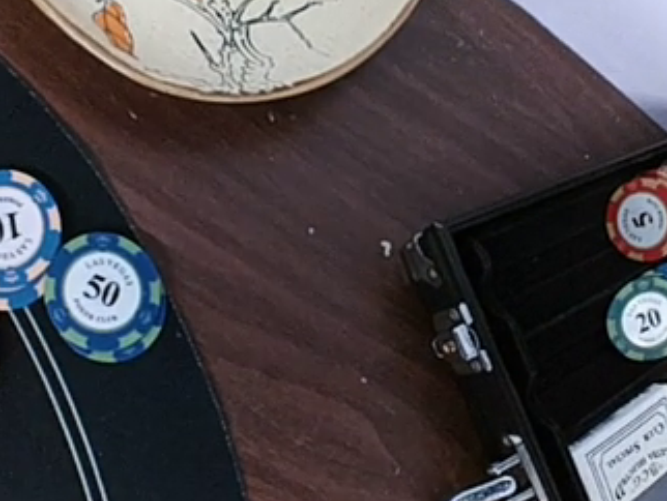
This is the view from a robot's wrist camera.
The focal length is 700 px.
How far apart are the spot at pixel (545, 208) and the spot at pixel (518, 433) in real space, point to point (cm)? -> 10
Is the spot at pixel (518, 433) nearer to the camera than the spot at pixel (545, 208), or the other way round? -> spot at pixel (518, 433)
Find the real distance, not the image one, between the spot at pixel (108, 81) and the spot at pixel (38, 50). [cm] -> 3
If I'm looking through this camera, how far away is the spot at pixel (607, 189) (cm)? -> 31
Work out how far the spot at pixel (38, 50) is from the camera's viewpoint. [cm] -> 25
